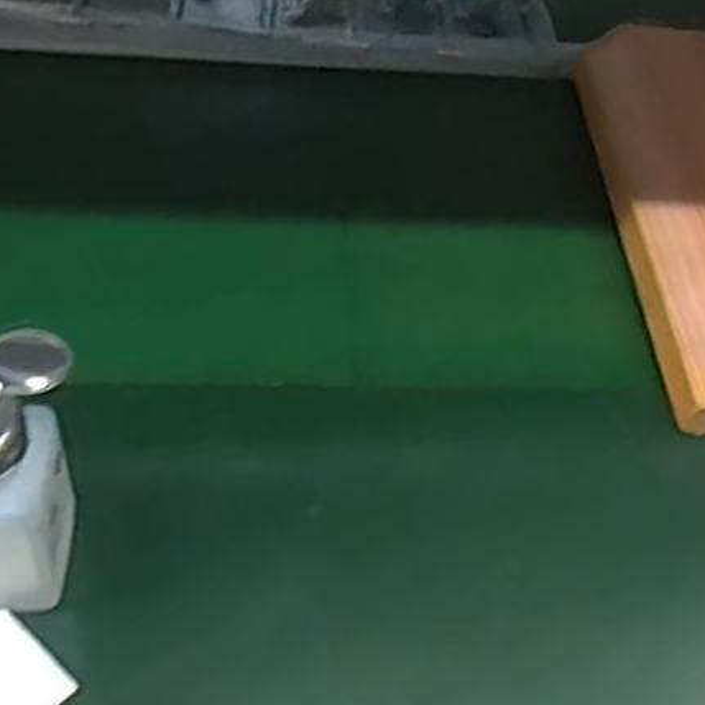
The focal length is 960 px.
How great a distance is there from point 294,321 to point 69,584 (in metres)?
0.192

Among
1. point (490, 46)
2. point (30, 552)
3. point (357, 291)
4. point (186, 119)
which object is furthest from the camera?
point (186, 119)

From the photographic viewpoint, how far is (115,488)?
1.458 feet

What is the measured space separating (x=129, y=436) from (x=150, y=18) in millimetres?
367

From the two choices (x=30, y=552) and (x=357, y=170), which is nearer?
(x=30, y=552)

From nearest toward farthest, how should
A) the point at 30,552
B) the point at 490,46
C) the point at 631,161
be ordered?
1. the point at 30,552
2. the point at 631,161
3. the point at 490,46

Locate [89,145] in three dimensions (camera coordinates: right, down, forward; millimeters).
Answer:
(-220, -174, 795)

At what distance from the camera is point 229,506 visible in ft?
1.478

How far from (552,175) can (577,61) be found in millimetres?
88

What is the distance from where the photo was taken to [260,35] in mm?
694

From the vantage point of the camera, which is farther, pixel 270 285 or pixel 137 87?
pixel 137 87

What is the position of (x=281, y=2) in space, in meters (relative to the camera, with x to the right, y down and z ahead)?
(-0.055, -0.270, 0.724)

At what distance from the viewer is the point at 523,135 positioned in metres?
0.730

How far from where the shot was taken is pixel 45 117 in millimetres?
774

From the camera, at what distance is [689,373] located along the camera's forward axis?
0.501m

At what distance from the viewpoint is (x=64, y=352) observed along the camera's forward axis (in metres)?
0.375

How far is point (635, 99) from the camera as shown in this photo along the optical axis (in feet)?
2.142

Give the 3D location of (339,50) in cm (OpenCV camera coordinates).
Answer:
(-1.0, -22.2, 69.0)

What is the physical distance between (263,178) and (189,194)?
6.6 cm

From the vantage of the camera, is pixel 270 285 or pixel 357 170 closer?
pixel 270 285

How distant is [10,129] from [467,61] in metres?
0.370

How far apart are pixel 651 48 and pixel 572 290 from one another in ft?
0.710

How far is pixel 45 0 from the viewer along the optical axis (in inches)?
26.77
